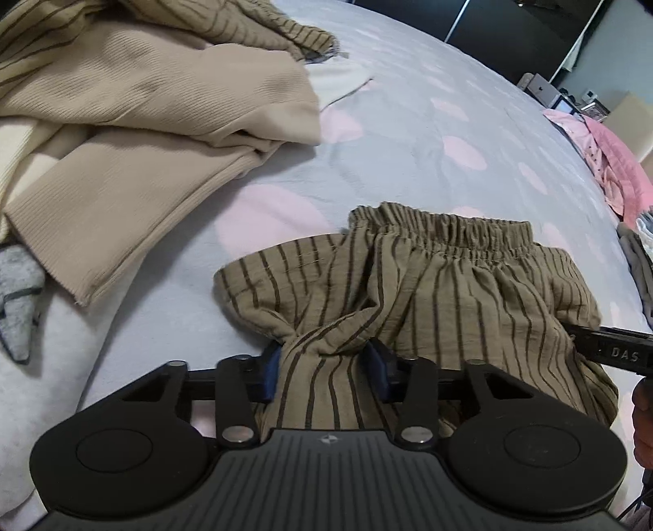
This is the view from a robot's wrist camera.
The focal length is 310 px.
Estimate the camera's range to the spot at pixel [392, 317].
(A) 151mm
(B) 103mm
(A) 151mm
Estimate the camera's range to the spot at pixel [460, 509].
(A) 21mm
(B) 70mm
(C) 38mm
(C) 38mm
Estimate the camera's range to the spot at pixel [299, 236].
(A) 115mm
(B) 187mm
(B) 187mm
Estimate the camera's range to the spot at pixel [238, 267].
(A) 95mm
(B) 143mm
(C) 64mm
(B) 143mm
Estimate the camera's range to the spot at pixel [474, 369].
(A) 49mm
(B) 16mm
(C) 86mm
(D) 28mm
(C) 86mm
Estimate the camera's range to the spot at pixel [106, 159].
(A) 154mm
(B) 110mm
(B) 110mm
